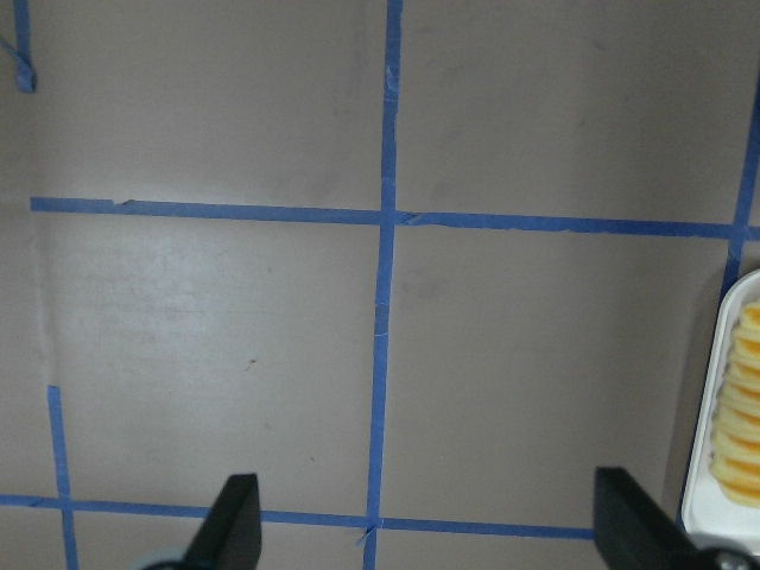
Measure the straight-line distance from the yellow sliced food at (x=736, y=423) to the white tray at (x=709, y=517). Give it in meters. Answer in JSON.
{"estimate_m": 0.096}
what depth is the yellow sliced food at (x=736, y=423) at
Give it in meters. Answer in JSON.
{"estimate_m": 0.374}
